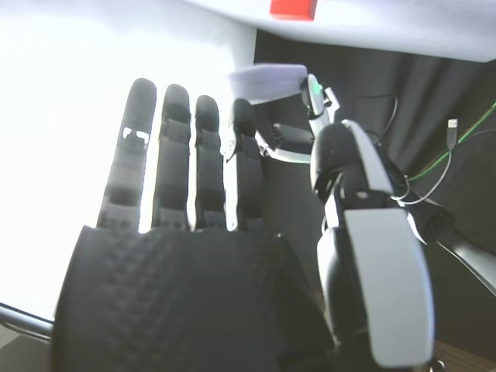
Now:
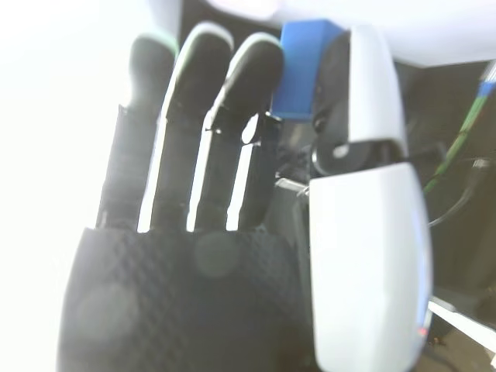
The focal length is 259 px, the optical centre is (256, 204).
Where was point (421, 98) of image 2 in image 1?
[478, 99]
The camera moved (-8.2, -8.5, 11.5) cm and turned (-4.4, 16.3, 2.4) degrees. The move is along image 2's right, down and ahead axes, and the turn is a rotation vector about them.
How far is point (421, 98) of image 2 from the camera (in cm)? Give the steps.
Same point in image 1: (478, 99)
Lens distortion: too large to triangulate
Depth ≈ 78.7 cm
